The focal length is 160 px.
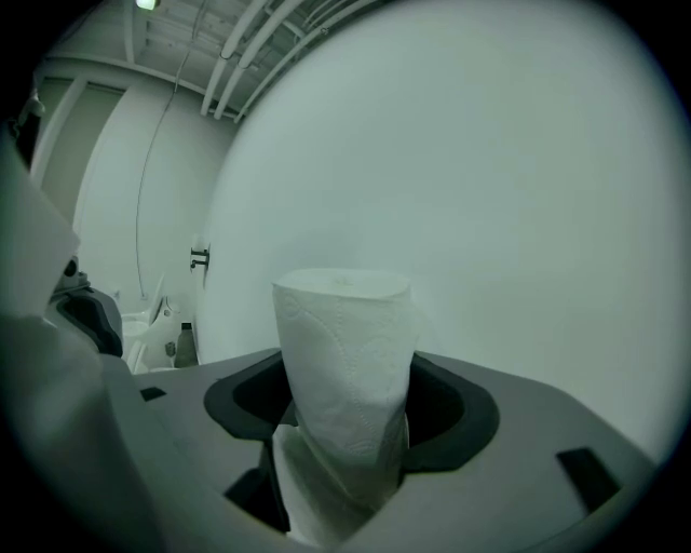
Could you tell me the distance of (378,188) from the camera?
15.8 centimetres

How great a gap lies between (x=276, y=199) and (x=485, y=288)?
0.344 meters

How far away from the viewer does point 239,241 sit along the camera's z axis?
1.331 feet

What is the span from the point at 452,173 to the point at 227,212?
793 mm

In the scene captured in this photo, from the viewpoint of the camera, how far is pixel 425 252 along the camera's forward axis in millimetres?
126

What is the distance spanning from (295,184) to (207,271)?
34.78 inches

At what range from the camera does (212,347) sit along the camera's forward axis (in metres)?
0.577

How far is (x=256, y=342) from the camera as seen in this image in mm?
281

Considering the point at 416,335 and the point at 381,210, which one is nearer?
the point at 416,335

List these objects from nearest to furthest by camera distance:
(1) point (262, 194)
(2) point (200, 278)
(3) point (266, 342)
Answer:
(3) point (266, 342), (1) point (262, 194), (2) point (200, 278)

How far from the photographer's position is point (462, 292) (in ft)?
0.348

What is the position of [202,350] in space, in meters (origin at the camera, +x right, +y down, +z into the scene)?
(-0.945, 0.509, 0.804)

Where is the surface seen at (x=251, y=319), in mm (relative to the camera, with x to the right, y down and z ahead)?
(-197, 96, 303)

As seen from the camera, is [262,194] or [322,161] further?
[262,194]

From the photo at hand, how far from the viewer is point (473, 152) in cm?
10.3

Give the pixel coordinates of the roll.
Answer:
(346,334)

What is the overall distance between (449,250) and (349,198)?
12.3cm

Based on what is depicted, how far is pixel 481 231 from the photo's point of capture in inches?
3.96
